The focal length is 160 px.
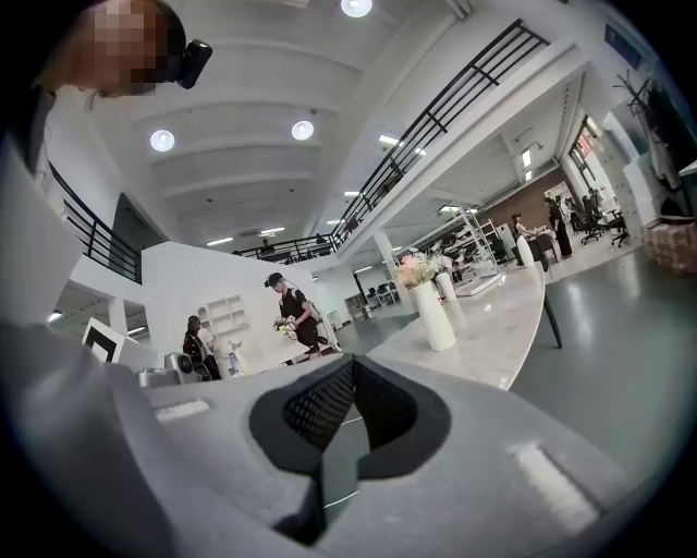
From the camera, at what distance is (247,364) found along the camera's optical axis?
1.25 m

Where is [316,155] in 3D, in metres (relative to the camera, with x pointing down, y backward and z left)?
(-4.515, -5.378, 1.343)

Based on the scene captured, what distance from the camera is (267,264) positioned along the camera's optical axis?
3.75 metres

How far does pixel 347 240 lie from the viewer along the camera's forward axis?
5.38 m

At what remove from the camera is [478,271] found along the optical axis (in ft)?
10.08

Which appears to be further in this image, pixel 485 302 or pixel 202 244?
pixel 202 244

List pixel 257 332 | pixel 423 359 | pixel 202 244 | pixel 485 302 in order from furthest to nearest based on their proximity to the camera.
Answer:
pixel 202 244 > pixel 257 332 > pixel 485 302 > pixel 423 359

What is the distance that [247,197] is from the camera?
5.81 metres

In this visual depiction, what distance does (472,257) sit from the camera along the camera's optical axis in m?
2.68

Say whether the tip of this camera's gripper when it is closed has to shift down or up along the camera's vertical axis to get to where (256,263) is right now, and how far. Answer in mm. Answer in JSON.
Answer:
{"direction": "up", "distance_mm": 328}

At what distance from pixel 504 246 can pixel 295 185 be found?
919.2 cm

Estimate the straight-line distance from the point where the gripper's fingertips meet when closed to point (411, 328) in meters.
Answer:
0.89

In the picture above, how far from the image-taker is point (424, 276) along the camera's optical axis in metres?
0.53

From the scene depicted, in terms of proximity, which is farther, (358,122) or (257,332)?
(358,122)

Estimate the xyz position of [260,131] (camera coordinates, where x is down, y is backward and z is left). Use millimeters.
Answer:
(-4374, -3701, 2776)

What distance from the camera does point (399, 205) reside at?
353.4 centimetres

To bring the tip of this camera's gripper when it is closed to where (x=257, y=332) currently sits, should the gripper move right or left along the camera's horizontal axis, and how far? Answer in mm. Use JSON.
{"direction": "left", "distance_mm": 2013}

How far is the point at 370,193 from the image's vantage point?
4.75 metres

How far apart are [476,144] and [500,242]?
17.531 feet

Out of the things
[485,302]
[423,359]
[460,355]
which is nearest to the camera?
[460,355]

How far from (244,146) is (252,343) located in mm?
5768

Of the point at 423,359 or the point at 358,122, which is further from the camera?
the point at 358,122

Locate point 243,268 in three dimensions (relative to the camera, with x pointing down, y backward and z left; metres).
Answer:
(-0.139, -3.400, 2.496)

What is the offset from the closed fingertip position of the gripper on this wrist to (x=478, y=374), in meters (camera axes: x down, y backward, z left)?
(0.187, -0.196, -0.311)

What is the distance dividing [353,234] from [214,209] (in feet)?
19.58

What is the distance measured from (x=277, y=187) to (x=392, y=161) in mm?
5012

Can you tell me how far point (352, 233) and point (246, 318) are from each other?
372.9cm
